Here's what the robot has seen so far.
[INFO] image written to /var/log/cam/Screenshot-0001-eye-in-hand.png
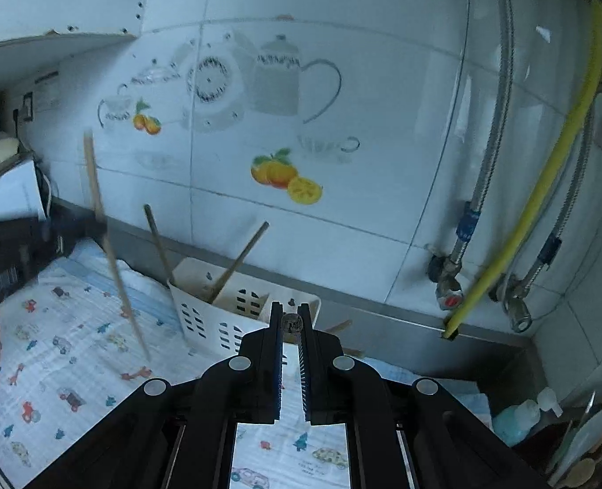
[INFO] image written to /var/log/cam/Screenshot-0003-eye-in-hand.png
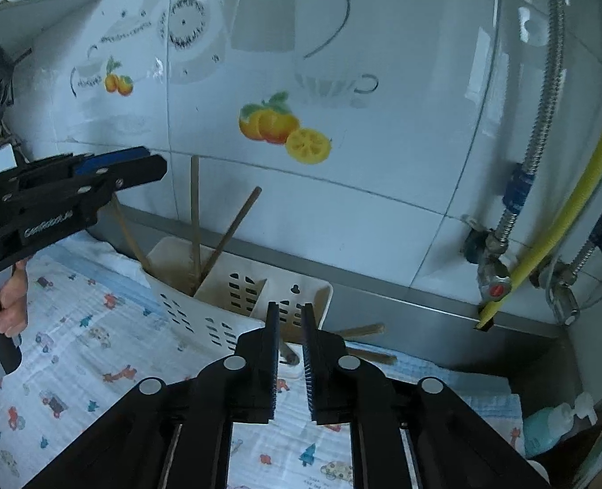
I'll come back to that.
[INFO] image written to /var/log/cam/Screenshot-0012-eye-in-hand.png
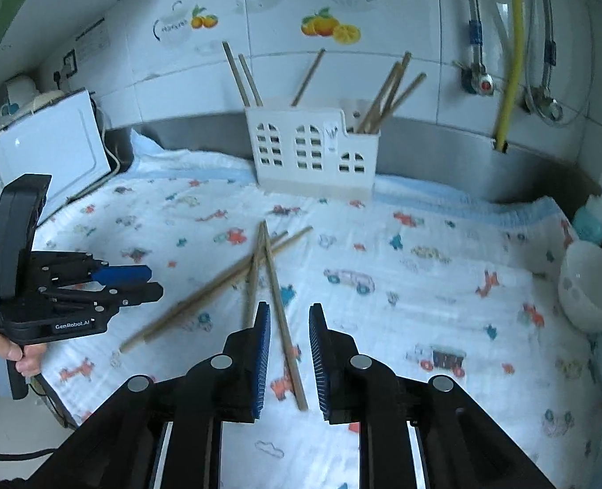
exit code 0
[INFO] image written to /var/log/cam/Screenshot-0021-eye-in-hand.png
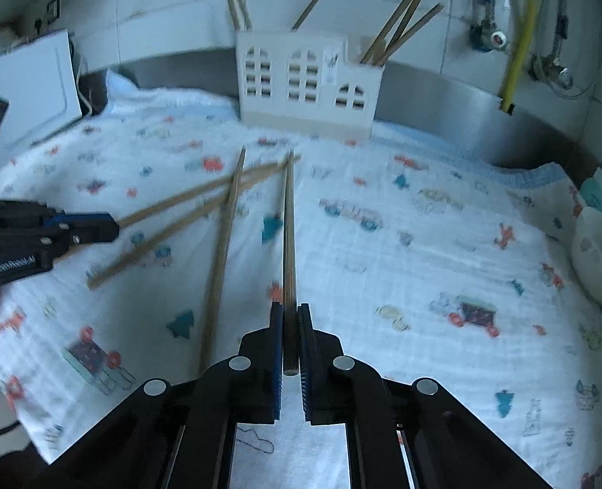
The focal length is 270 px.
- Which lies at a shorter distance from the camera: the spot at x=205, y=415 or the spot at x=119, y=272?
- The spot at x=205, y=415.
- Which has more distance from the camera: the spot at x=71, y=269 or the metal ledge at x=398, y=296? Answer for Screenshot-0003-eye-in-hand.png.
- The spot at x=71, y=269.
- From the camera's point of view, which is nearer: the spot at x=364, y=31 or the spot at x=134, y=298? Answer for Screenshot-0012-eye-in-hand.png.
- The spot at x=134, y=298.
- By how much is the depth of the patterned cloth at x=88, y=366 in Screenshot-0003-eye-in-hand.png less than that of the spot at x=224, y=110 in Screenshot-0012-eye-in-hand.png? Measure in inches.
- 8.8 in.
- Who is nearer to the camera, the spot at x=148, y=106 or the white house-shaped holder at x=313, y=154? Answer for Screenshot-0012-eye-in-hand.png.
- The white house-shaped holder at x=313, y=154.
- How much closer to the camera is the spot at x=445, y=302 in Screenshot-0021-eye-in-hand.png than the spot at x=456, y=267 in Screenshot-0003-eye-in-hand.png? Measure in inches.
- 4.8 in.
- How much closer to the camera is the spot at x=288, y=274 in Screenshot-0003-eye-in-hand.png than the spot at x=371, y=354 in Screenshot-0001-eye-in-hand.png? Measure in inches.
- 5.8 in.
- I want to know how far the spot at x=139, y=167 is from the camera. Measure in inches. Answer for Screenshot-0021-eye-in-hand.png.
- 10.6 in.
